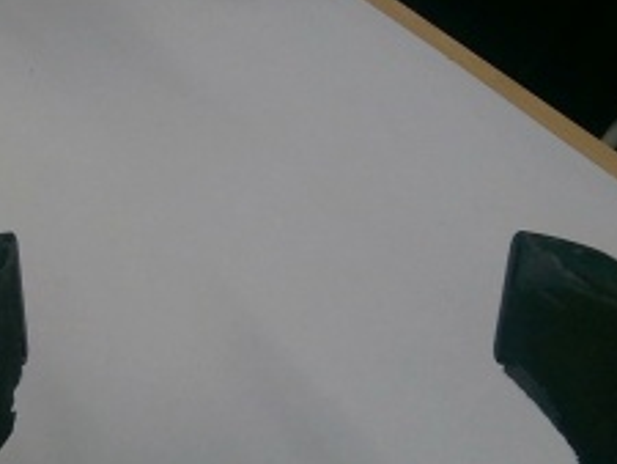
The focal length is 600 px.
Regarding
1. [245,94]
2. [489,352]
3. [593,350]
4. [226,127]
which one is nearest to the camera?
[593,350]

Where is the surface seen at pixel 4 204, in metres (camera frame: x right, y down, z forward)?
(-0.112, -0.010, 0.205)

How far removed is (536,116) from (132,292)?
1.304ft

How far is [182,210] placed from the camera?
242 millimetres

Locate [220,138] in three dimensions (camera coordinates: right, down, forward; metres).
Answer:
(-0.043, -0.045, 0.287)

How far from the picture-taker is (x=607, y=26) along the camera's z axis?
62.26 inches

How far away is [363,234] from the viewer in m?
0.280

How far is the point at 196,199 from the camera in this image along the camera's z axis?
251 mm

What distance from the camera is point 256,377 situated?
202 millimetres

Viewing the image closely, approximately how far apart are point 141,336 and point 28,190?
0.075 metres

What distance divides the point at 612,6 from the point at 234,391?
1.676 m

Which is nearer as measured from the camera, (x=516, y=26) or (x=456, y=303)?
(x=456, y=303)

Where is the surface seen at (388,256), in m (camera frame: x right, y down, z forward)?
(0.034, 0.011, 0.276)

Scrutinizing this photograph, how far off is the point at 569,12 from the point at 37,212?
1721 mm

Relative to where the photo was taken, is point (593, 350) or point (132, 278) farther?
point (132, 278)

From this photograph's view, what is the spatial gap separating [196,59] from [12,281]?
0.889ft

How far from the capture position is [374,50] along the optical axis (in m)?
0.429

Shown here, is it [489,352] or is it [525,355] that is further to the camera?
[489,352]

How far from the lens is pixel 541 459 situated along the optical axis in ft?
0.756

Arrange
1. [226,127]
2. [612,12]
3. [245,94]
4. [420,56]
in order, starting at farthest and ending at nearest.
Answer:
1. [612,12]
2. [420,56]
3. [245,94]
4. [226,127]

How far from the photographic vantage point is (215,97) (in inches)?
12.19

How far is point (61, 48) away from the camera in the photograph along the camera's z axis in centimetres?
28.7

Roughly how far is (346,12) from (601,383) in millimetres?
421
